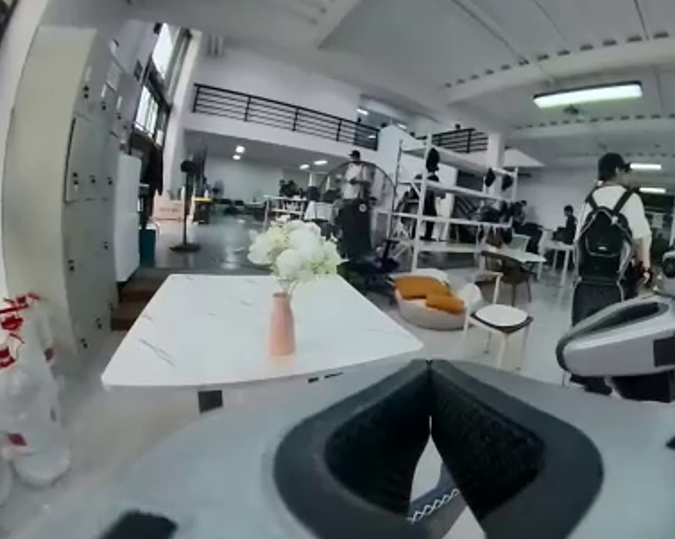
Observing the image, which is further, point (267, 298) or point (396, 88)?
point (396, 88)

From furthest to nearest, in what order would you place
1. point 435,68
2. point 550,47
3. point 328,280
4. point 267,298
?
point 435,68 → point 550,47 → point 328,280 → point 267,298

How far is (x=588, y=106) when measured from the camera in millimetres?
2094

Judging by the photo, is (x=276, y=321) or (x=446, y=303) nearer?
(x=276, y=321)

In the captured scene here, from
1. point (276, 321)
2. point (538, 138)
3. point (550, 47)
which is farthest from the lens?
point (538, 138)

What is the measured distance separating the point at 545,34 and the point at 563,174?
9.664 ft

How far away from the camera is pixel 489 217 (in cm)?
354.3

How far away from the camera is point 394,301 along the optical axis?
9.712ft

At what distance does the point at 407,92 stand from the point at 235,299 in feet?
10.963

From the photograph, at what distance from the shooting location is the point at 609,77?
140.7 centimetres

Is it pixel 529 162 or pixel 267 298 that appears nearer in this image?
pixel 267 298

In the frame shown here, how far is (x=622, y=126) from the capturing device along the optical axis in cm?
198.2

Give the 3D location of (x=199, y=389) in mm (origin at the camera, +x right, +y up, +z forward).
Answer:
(-266, -226, 507)

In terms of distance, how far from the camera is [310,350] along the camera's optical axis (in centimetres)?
65.5

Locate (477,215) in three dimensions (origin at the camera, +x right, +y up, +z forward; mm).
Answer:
(2040, 777, 3563)

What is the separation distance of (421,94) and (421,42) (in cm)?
93.3

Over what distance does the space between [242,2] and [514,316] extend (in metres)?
3.659

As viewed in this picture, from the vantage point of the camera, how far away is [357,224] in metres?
2.678

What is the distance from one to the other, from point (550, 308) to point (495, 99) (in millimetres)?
2991

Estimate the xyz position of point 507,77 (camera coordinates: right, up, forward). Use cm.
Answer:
(178.5, 216.1, 212.8)

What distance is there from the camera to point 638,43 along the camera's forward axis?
2.672 feet

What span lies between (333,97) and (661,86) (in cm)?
523.3

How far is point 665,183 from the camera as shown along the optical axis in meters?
2.156
